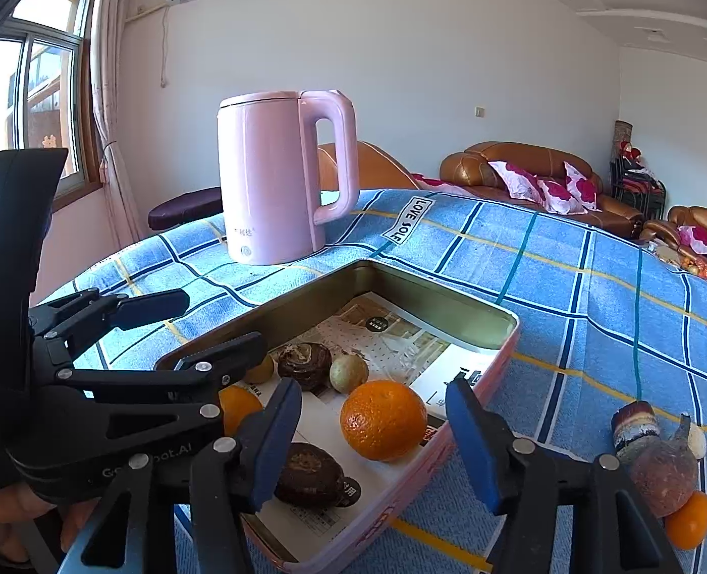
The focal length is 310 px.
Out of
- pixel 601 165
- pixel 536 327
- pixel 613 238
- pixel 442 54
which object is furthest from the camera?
pixel 601 165

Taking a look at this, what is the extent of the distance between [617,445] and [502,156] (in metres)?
2.61

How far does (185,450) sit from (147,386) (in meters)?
0.03

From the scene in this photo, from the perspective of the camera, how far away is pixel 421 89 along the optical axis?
6.702 ft

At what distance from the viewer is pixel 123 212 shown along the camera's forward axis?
1.54m

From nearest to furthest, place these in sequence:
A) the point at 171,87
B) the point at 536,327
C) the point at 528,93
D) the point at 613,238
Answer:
the point at 536,327, the point at 613,238, the point at 171,87, the point at 528,93

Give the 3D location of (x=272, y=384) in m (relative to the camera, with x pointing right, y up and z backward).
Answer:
(-0.057, -0.067, -0.204)

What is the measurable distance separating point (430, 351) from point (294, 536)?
0.16 m

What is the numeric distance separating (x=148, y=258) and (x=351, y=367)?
0.35 metres

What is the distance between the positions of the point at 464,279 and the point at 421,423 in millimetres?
214

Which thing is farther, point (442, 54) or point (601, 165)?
point (601, 165)

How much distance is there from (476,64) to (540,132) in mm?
982

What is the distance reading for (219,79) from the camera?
5.406ft

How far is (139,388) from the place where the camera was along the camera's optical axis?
0.09 m

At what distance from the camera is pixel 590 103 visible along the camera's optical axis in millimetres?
2341

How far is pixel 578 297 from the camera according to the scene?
0.26 m

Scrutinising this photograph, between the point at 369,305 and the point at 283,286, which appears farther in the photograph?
the point at 283,286

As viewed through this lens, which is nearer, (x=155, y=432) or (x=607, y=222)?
(x=155, y=432)

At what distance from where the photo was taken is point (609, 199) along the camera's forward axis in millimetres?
2325

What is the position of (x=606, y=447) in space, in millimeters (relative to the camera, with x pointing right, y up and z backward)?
(159, -100, -127)

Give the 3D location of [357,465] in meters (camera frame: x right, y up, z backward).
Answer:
(0.001, -0.096, -0.148)

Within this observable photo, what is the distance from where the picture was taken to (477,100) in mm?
2172

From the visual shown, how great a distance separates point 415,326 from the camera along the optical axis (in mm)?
253
